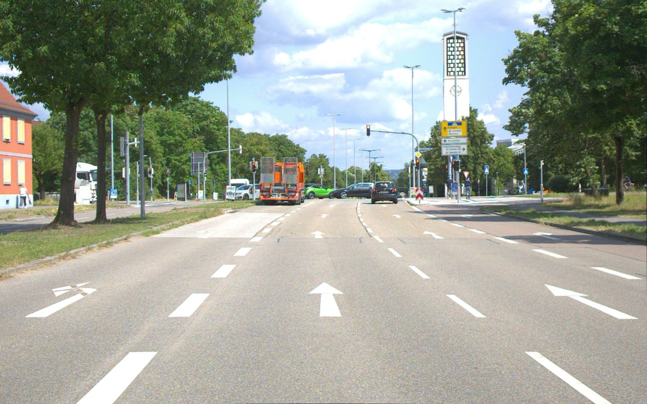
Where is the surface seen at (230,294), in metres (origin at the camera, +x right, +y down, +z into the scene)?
(-1.28, 1.35, 16.27)

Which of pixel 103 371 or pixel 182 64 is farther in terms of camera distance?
pixel 182 64

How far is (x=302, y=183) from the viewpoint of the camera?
76301mm

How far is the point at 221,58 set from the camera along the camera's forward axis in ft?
134

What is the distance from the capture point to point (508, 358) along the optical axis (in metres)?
10.3

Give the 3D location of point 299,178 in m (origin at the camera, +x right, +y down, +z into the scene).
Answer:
(-1.46, -1.29, 76.15)

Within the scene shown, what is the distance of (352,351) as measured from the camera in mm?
10515

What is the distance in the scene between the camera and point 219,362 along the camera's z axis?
392 inches

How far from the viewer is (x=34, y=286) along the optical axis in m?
17.3

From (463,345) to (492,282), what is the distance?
7949mm

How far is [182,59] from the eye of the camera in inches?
1479

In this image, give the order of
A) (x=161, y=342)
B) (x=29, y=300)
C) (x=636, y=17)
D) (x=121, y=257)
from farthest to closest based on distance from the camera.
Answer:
(x=636, y=17) > (x=121, y=257) > (x=29, y=300) > (x=161, y=342)

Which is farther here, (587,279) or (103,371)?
(587,279)

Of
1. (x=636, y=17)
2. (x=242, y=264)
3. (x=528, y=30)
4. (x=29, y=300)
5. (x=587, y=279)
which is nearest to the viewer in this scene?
(x=29, y=300)

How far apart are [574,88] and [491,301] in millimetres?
42446

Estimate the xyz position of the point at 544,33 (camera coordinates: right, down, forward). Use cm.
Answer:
(1170, -858, 6065)

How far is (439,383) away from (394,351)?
5.79ft

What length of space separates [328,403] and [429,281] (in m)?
11.0

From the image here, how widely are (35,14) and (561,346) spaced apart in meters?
28.6

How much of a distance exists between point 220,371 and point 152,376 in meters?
0.58

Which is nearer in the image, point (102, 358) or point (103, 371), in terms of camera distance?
point (103, 371)

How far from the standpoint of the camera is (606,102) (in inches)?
1936

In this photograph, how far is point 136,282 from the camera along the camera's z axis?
59.2 feet
